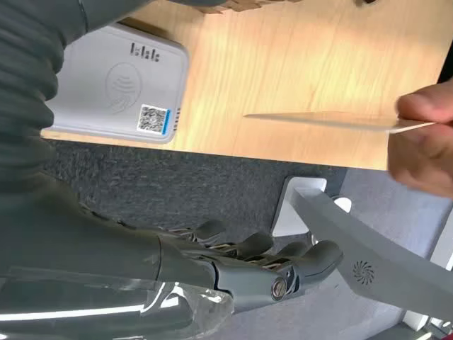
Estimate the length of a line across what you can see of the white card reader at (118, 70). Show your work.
Physical size ≈ 8.4 cm
Edges: (110, 137), (125, 25)
Apparent size = √((125 - 110)² + (137 - 25)²) = 113 px
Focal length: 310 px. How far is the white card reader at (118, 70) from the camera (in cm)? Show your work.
Depth = focal length · physical size / apparent size = 310 · 8.4 / 113 = 23.0 cm
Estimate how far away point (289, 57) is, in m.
0.341
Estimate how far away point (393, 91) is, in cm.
46.2
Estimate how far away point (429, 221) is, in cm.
239.9
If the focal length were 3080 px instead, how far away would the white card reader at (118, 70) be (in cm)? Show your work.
Depth = focal length · physical size / apparent size = 3080 · 8.4 / 113 = 229.0 cm
